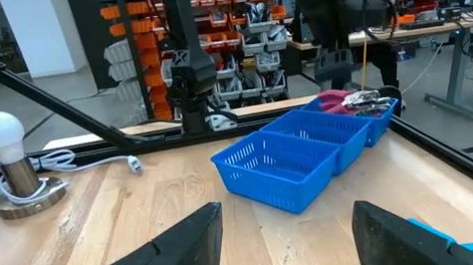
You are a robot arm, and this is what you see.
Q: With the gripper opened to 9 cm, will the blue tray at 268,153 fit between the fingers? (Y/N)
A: N.
